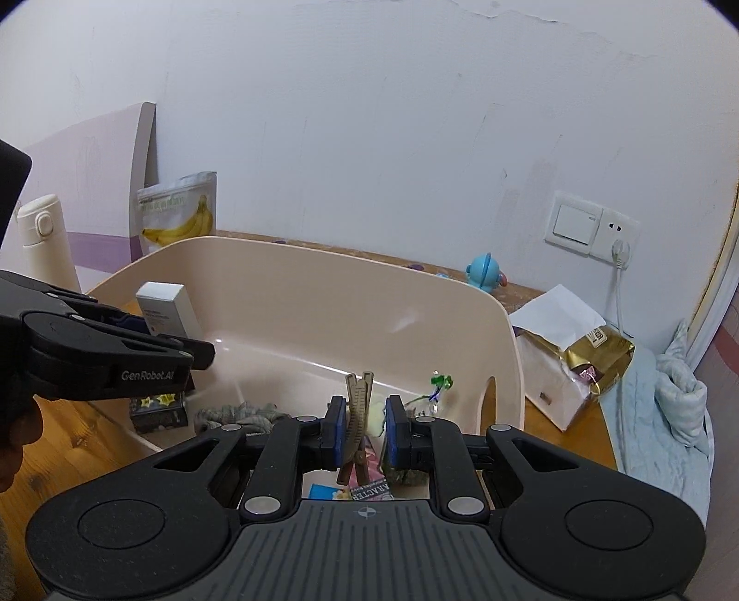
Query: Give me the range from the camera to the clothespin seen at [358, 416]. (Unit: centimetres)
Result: About 13.5 cm
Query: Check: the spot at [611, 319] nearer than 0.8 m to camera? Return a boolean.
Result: True
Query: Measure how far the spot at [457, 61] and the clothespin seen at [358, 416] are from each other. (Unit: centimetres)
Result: About 52.7 cm
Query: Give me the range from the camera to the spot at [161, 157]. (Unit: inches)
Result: About 23.3 in
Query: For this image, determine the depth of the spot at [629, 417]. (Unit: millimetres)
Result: About 367 mm
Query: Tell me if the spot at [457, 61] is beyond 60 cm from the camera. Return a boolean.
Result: False
